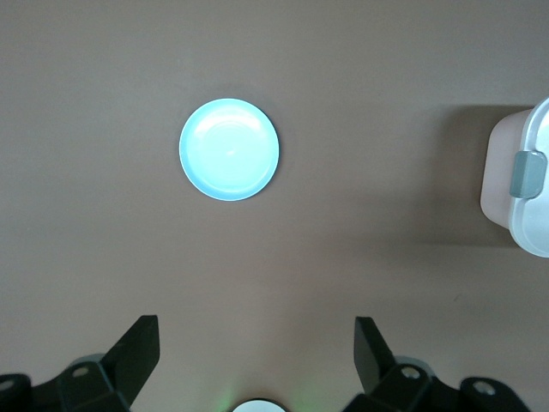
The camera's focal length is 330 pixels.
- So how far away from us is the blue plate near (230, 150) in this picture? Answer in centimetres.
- I'd estimate 61.8 centimetres.
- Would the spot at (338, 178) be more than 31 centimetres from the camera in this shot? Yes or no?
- Yes
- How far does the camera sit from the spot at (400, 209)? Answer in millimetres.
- The depth is 627 millimetres.
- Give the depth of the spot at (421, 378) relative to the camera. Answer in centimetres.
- Somewhere near 10.2 centimetres.
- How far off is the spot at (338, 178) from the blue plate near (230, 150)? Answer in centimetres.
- Somewhere around 20.8 centimetres.
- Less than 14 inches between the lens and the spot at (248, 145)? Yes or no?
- No
